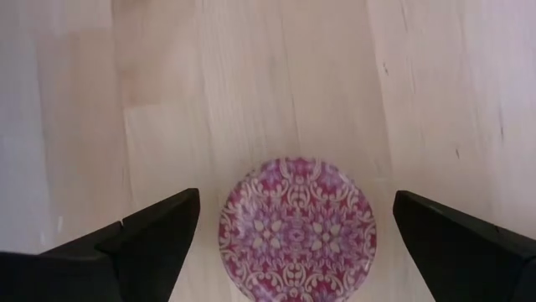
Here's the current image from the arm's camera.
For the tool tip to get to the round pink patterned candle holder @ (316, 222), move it 1 cm right, 0 cm down and 1 cm back.
